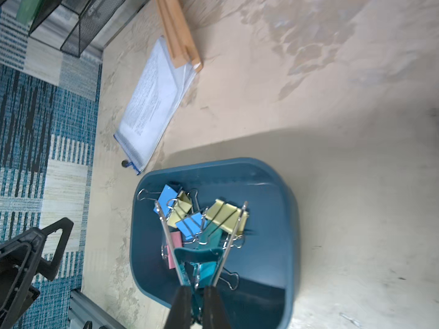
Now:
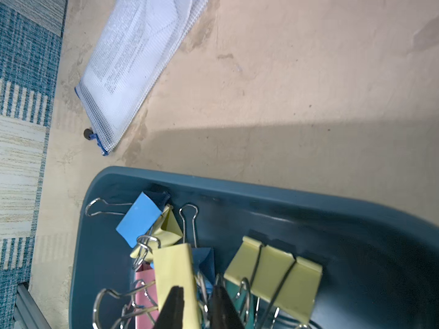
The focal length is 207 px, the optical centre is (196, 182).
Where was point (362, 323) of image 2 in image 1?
[275, 222]
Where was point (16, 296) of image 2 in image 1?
[69, 299]
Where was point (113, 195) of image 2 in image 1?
[149, 191]
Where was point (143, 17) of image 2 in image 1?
[156, 88]
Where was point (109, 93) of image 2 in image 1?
[138, 135]
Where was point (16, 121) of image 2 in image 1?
[68, 164]
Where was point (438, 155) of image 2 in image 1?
[291, 141]
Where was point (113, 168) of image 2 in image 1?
[151, 172]
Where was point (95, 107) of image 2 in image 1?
[129, 145]
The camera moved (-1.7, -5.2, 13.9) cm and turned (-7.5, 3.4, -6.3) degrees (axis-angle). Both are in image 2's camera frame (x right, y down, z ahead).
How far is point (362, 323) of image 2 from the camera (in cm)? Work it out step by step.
Match in image 1: (275, 222)
Lens distortion: small, but non-square pixels can throw off triangulation
Estimated depth ≈ 11.4 cm
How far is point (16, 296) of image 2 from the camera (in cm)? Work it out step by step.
Match in image 1: (69, 299)
Lens distortion: small, but non-square pixels can throw off triangulation
Estimated depth ≈ 49.8 cm
